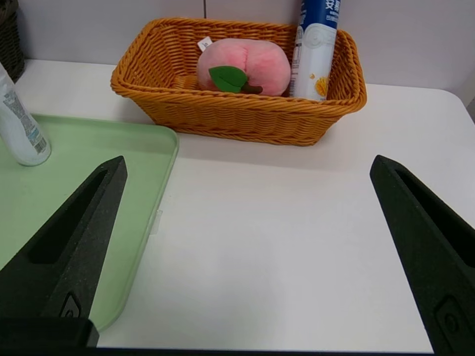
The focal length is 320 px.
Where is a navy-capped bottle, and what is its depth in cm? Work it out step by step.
Location: (313, 55)
Edges: (294, 45), (334, 51)
Span in the image = √((334 − 294)² + (51 − 45)²) = 40 px
True span ≈ 4.8 cm
Distance = focal length × true span / span in the image = 320 × 4.8 / 40 = 38.4 cm
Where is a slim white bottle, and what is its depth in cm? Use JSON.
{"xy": [5, 113], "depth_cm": 34.1}
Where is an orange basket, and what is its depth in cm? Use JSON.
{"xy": [237, 118], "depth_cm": 38.4}
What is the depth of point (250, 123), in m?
0.392
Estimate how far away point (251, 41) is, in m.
0.408
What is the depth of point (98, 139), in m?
0.431
